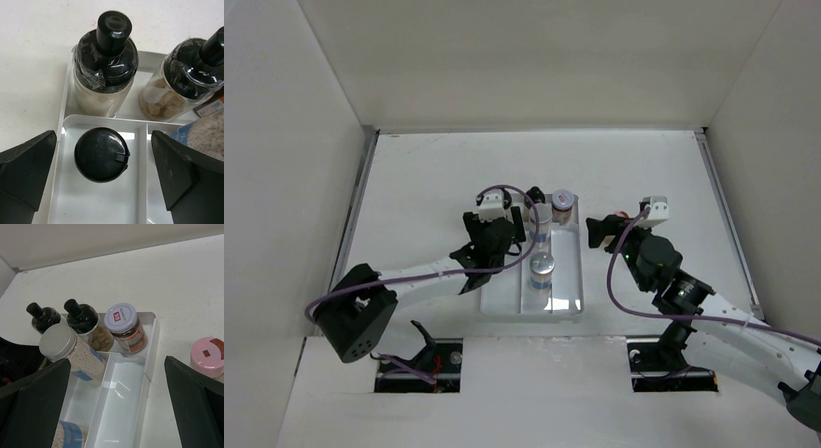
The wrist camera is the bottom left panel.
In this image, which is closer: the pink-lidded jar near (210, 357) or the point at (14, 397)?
the point at (14, 397)
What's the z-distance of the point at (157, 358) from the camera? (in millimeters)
365 mm
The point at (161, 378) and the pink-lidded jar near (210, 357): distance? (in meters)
0.133 m
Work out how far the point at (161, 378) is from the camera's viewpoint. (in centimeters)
34.1 cm
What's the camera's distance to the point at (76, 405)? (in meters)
0.376 m
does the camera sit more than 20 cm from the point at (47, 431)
no
